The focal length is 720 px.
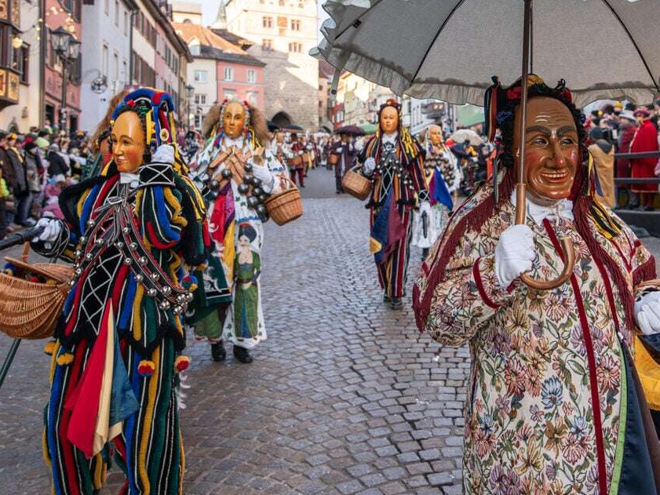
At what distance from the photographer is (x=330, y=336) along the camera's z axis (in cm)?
656

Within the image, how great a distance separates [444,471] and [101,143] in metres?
2.40

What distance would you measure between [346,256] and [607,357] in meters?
9.34

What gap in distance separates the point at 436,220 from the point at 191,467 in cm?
755

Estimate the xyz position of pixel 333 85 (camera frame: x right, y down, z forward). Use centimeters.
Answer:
(2, -65, 290)

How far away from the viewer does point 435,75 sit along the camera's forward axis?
291 centimetres

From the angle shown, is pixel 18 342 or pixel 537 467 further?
pixel 18 342

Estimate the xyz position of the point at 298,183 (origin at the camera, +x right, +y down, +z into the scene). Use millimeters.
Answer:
(-1369, -2780, 31565)

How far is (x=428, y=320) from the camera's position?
2155 mm

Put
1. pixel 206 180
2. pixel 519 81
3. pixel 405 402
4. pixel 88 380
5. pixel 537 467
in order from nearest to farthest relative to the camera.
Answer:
pixel 537 467
pixel 519 81
pixel 88 380
pixel 405 402
pixel 206 180

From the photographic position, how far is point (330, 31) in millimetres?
2482

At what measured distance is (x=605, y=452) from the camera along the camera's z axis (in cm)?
205

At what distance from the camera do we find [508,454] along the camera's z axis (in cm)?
212

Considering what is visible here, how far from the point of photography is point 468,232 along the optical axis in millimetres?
2219

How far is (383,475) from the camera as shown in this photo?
12.2 feet

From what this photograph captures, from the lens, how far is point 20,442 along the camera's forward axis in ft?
13.9

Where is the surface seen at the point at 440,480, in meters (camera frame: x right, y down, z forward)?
(0.56, 1.17, 3.65)

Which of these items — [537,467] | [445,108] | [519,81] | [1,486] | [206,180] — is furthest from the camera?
[445,108]

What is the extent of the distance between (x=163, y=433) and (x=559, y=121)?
2028 millimetres

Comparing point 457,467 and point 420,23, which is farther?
point 457,467

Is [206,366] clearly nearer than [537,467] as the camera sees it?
No

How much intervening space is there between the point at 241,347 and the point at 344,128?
19821 millimetres

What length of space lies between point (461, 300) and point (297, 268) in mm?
8416
